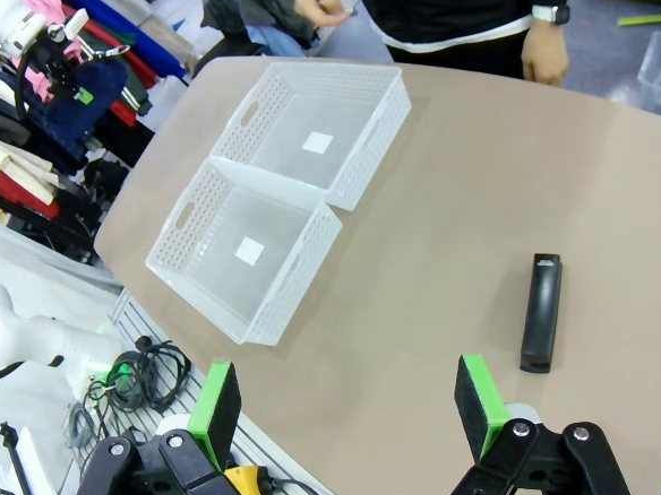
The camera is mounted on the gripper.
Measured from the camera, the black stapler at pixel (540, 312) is 0.356 m away.
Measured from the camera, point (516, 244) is 0.433 m away.
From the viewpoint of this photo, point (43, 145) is 1.502 m away.
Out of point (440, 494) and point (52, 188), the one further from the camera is point (52, 188).
